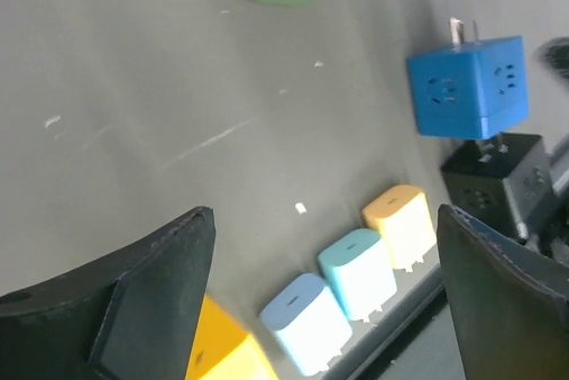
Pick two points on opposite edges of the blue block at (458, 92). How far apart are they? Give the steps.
Actual span: about 7.9 cm
Edge pixels: (413, 97), (527, 85)
Span in the image = sqrt((527 - 413)^2 + (97 - 85)^2) = 115 px
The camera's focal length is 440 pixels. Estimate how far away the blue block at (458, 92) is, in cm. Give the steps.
Depth = focal length * actual span / span in the image = 440 * 7.9 / 115 = 30.2 cm
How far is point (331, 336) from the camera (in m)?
0.267
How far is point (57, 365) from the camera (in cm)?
6.3
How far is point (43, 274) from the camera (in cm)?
19.5
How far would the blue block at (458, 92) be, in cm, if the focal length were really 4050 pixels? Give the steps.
Depth = focal length * actual span / span in the image = 4050 * 7.9 / 115 = 278.2 cm
